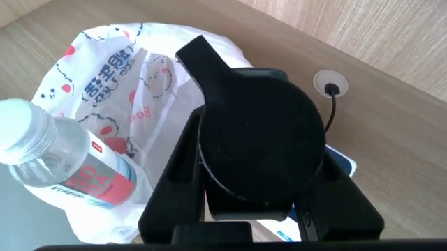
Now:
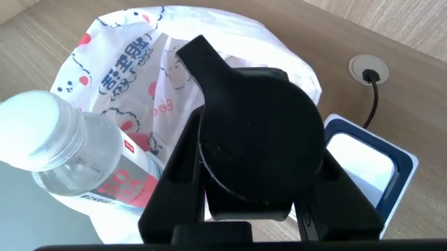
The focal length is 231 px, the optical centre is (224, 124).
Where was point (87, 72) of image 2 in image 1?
[70, 81]
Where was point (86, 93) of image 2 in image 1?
[69, 100]
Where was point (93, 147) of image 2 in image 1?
[62, 146]
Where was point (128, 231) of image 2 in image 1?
[102, 226]
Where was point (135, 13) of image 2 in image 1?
[117, 29]
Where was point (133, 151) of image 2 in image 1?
[100, 151]
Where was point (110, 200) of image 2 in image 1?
[79, 193]
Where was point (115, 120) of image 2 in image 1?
[96, 124]
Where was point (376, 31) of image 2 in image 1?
[339, 49]
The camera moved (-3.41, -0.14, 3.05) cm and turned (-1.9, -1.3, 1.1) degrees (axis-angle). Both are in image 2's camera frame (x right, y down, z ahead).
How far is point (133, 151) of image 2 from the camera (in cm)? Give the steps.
In image 1: (100, 151)
Lens distortion: small
Without the rotation = (100, 151) rotated by (1.9, 1.3, -1.1) degrees = (108, 145)
Shift in x = 108 - 133 = -25 px
Pixels from centre = 108 - 224 = -116 px
Depth = (focal length × move right - pixels from centre × move ahead) / shift = (231 × (-3.41) - (-116) × 3.05) / (-25) = (-787.71 - (-353.8)) / (-25) = -433.91 / (-25) = 17.4 cm
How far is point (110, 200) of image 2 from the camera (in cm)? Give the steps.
In image 1: (79, 193)
Lens distortion: small
Without the rotation = (79, 193) rotated by (1.9, 1.3, -1.1) degrees = (89, 187)
Shift in x = 89 - 110 = -21 px
Pixels from centre = 89 - 224 = -135 px
Depth = (focal length × move right - pixels from centre × move ahead) / shift = (231 × (-3.41) - (-135) × 3.05) / (-21) = (-787.71 - (-411.75)) / (-21) = -375.96 / (-21) = 17.9 cm
